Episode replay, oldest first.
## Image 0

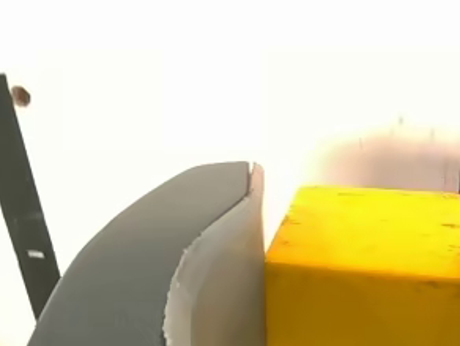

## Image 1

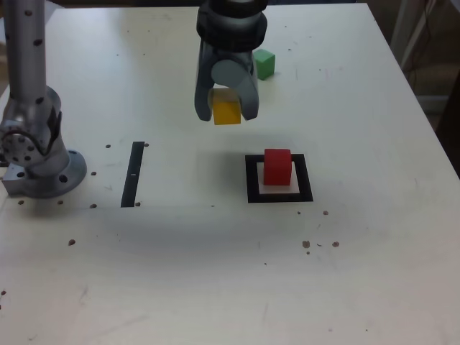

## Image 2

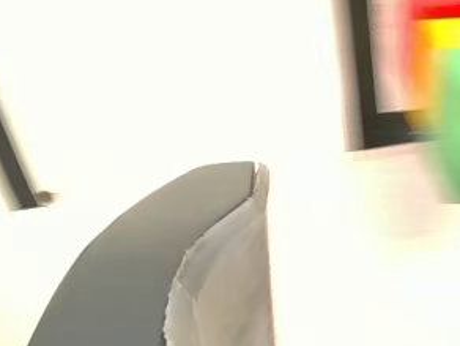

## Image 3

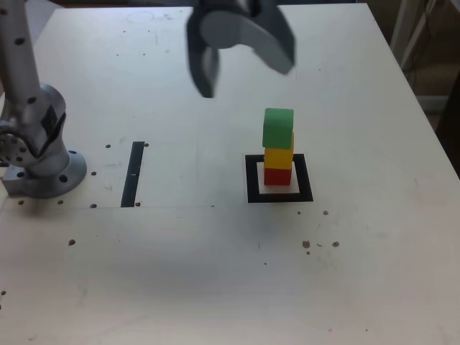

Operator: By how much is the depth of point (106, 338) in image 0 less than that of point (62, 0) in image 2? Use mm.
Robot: 217 millimetres
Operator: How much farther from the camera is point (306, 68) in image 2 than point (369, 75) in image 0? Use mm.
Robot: 88 millimetres
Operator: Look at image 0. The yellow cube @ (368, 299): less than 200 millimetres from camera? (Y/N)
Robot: Y
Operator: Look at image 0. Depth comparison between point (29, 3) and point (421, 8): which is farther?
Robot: Point (29, 3)
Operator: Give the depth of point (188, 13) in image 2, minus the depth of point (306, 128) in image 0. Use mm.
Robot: 67 millimetres
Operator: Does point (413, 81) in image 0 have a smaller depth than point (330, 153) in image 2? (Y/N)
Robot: Y
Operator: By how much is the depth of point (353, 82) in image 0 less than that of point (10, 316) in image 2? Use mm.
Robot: 166 millimetres
